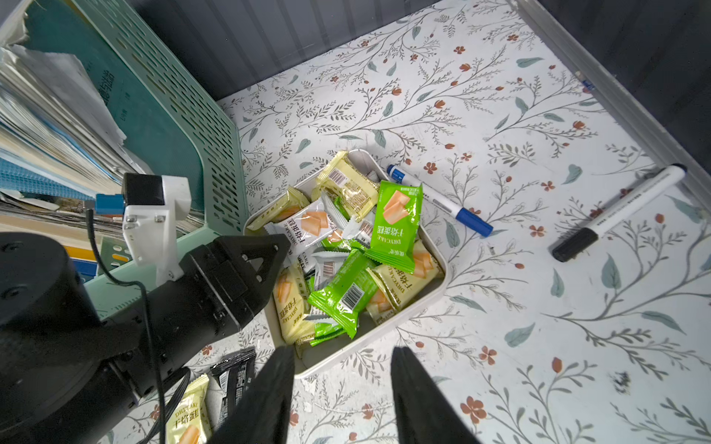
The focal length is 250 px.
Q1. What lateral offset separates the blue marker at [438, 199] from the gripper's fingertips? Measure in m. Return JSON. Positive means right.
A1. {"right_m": 0.110}

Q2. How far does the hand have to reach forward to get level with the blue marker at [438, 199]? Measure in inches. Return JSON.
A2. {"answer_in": 8.5}

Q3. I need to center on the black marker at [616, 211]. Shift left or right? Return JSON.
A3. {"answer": "right"}

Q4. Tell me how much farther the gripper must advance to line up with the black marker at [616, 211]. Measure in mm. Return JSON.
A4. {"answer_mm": 159}

